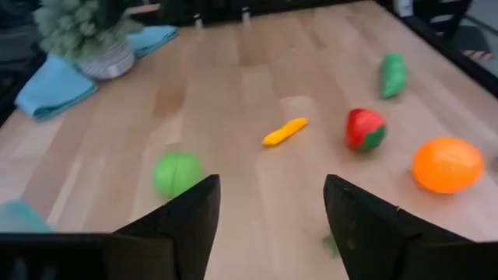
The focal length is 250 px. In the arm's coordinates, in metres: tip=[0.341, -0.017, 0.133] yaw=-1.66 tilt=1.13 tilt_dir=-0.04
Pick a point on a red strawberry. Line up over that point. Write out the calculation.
Red strawberry: at (366, 127)
Spot straight below the gripper: below the picture
Offset right in the picture ≈ 0.101 m
Offset up in the picture ≈ 0.133 m
Picture right, in the arm's axes = (cos(yaw), sin(yaw)) = (cos(-1.66), sin(-1.66)) = (-0.089, -0.996)
Picture up, in the arm's axes = (-sin(yaw), cos(yaw)) = (0.996, -0.089)
Move = offset right × picture right + offset up × picture up = 0.101 × (-0.089, -0.996) + 0.133 × (0.996, -0.089) = (0.123, -0.112) m
New position = tip + move = (0.341, -0.017) + (0.123, -0.112) = (0.464, -0.129) m
Length of the move = √(0.123² + (-0.112)²) = 0.166 m
Already lined up (within 0.02 m)? 0.166 ≥ 0.02, so no
